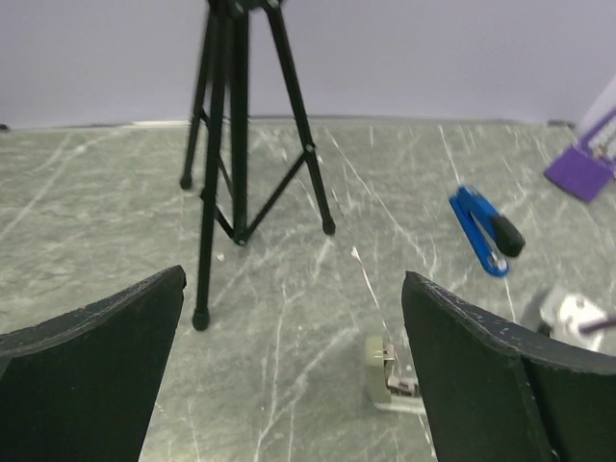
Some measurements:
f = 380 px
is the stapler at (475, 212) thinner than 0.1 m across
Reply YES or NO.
YES
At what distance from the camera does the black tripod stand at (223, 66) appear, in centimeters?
28.2 cm
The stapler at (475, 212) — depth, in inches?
21.4 in
